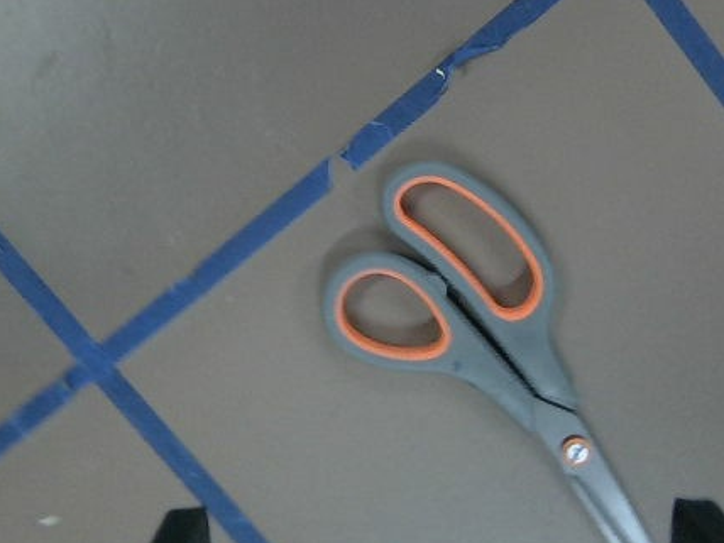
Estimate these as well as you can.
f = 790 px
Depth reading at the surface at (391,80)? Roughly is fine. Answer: 11 inches.
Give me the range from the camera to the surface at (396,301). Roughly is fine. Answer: 11 inches.
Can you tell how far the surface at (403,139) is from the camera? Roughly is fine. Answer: 11 inches.
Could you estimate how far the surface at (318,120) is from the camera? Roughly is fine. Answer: 11 inches.
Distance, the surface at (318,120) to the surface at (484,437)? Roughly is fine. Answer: 5 inches.
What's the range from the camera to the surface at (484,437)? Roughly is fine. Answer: 12 inches.
